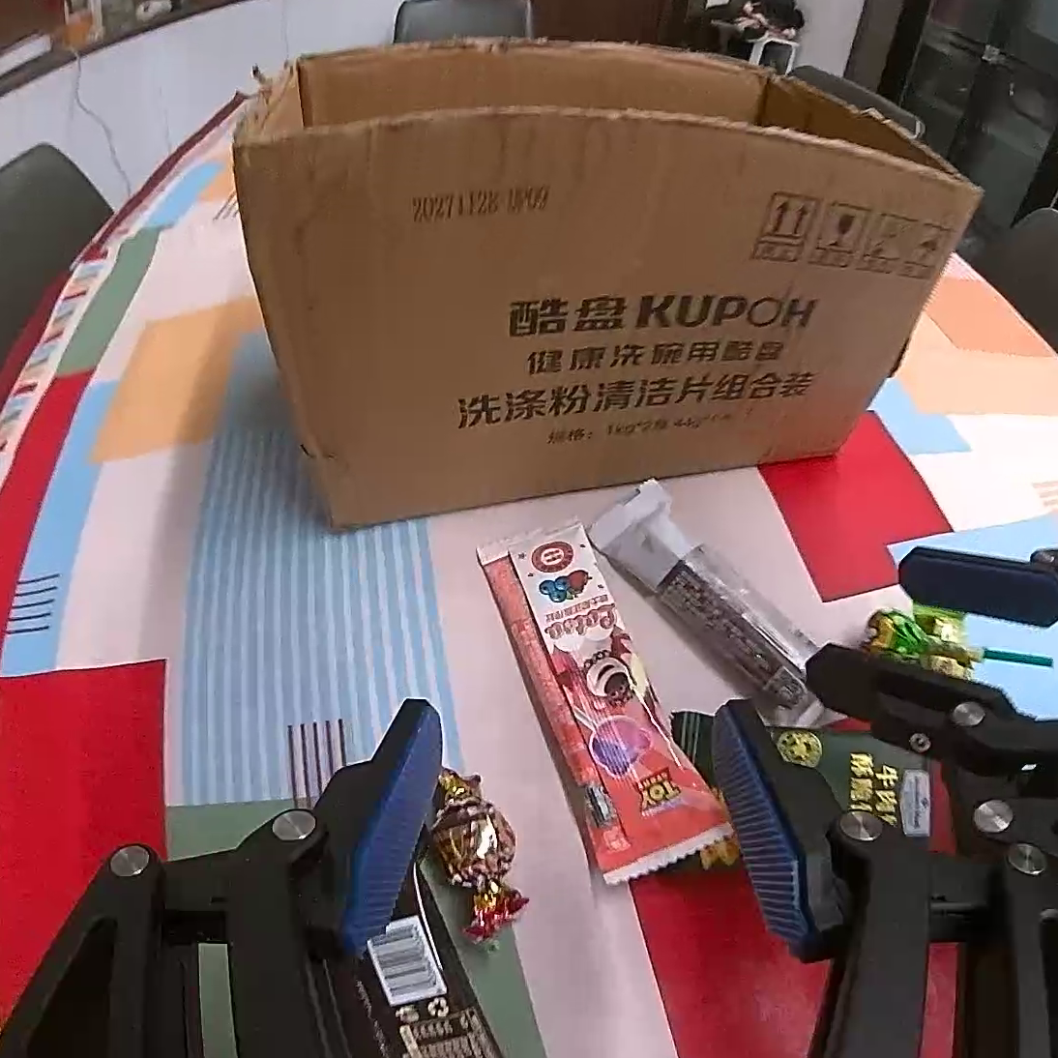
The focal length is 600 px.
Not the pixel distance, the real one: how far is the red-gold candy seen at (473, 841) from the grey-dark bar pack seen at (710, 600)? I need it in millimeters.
112 mm

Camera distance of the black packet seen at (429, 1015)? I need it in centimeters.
12.1 cm

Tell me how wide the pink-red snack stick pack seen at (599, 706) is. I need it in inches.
1.4 in

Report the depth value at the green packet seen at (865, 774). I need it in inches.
6.2 in

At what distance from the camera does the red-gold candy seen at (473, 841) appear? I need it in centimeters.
14.8 cm

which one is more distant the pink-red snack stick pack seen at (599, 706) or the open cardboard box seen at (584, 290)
the pink-red snack stick pack

